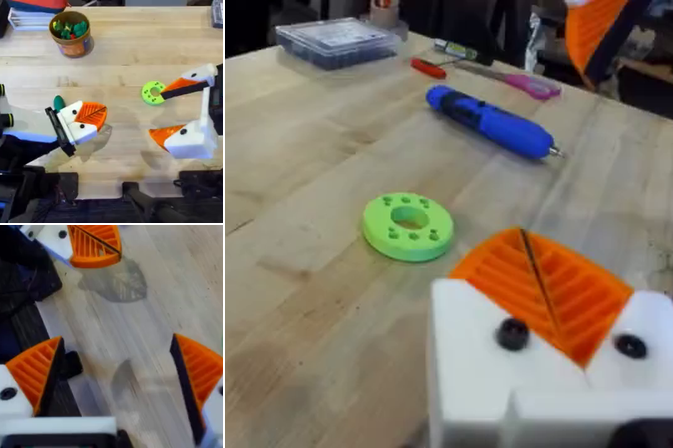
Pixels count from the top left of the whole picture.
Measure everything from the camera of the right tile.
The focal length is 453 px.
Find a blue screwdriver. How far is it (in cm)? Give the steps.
Pixel: (490, 120)
Opposite edges: (485, 137), (499, 108)
Size in the image = √((499 − 485)² + (137 − 108)²) = 32 px
Actual size ≈ 4.4 cm
Distance = focal length × actual size ÷ size in the image = 453 × 4.4 ÷ 32 = 62.3 cm
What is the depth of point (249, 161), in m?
0.503
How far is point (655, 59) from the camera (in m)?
1.738
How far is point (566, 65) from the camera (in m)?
1.364
